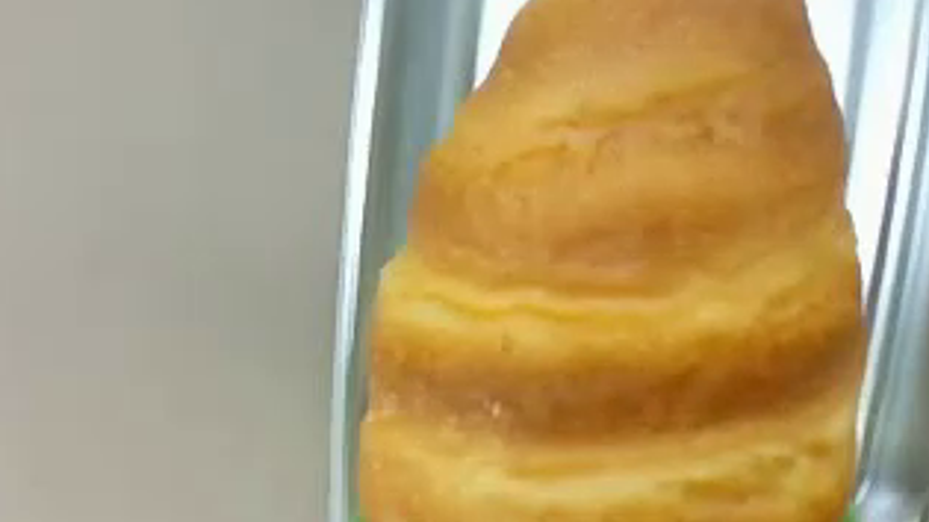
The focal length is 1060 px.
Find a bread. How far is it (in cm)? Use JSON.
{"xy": [611, 437], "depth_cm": 10.3}
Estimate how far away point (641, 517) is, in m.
0.101
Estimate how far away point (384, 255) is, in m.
0.200
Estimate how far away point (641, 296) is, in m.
0.103
